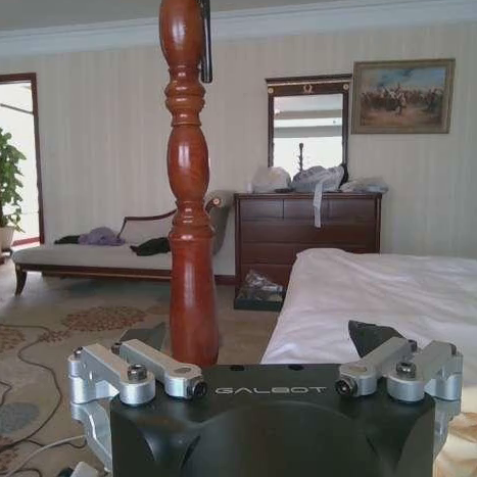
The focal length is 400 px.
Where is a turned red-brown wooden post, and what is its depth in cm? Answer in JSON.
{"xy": [192, 316], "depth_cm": 75.4}
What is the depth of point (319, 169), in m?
3.368
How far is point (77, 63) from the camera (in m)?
3.990
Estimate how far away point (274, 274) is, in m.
3.336
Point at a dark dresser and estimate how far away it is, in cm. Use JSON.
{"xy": [274, 224], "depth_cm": 329.3}
